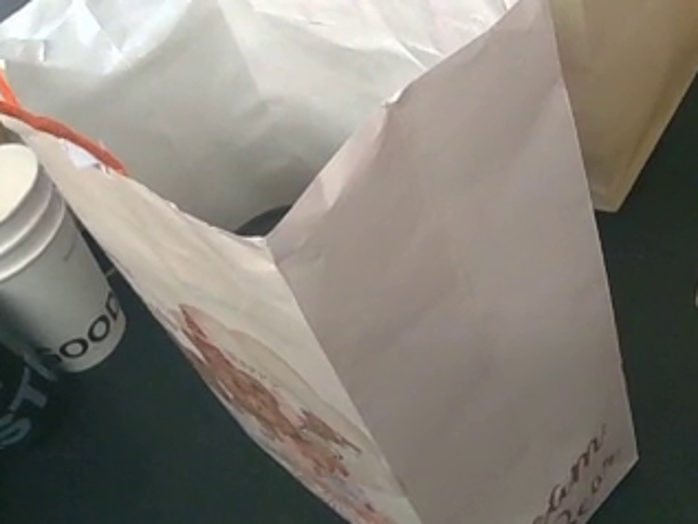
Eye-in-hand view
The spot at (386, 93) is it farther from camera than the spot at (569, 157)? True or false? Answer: True
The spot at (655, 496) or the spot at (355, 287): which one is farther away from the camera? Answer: Between the spot at (655, 496) and the spot at (355, 287), the more distant from the lens is the spot at (655, 496).
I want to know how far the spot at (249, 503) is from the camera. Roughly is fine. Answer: From where the picture was taken, the spot at (249, 503) is about 48 centimetres away.
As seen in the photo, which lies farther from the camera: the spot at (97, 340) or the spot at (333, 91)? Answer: Comparing the spot at (333, 91) and the spot at (97, 340), the more distant object is the spot at (97, 340).
